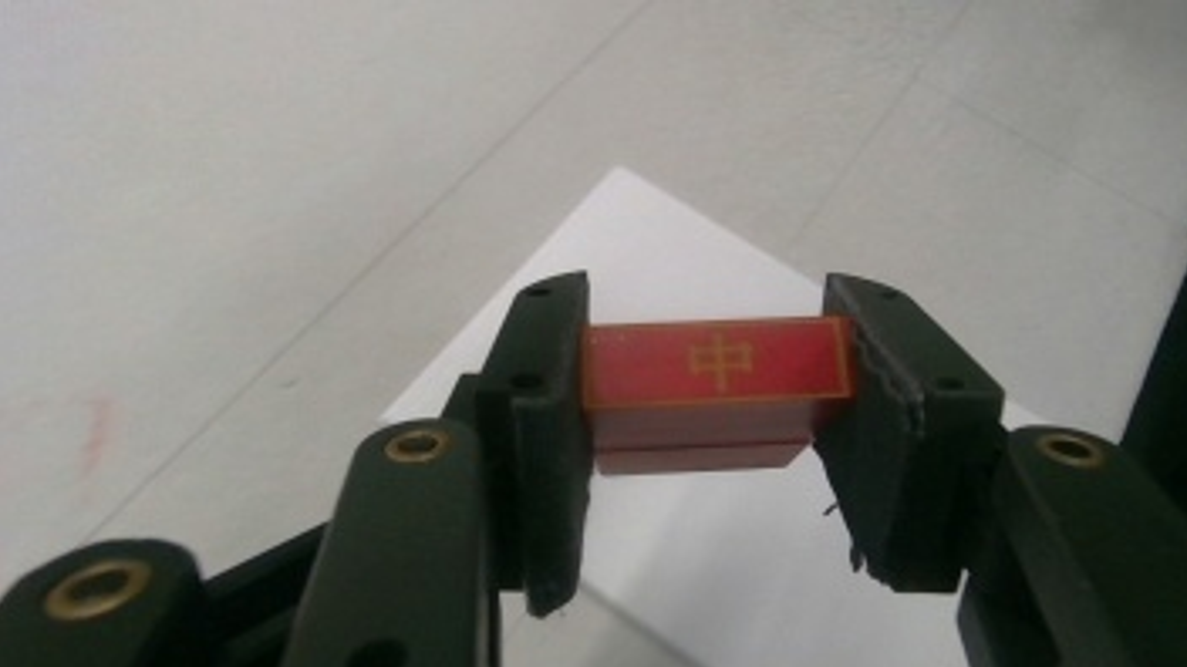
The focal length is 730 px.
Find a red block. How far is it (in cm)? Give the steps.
Pixel: (709, 395)
Edge pixels: (584, 401), (850, 389)
Size in pixels = √((850 - 584)² + (401 - 389)²) = 266 px
Real size ≈ 2.9 cm
Distance from the camera = focal length · real size / size in pixels = 730 · 2.9 / 266 = 8.0 cm
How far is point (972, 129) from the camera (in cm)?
24.8
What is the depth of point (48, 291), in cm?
19.0
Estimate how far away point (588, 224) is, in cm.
21.4
